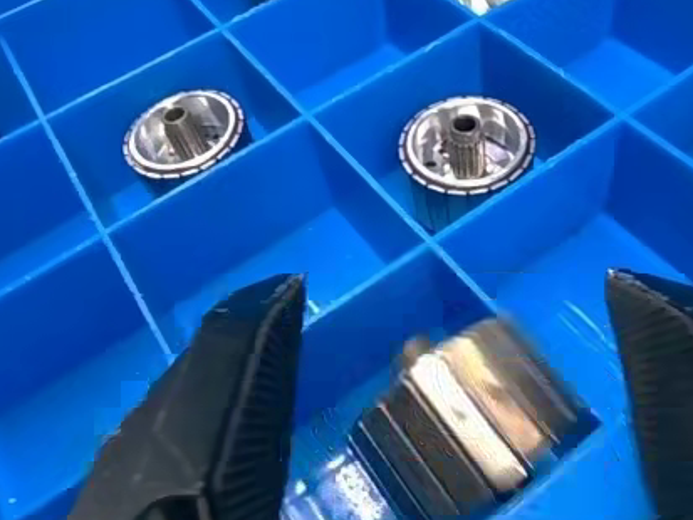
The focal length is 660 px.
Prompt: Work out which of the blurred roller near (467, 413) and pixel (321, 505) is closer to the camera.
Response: the blurred roller near (467, 413)

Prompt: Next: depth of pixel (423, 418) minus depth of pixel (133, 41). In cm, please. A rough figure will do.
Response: about -10 centimeters

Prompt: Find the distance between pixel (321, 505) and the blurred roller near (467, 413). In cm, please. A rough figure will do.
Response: about 5 centimeters

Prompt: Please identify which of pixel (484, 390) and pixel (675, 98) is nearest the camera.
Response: pixel (484, 390)

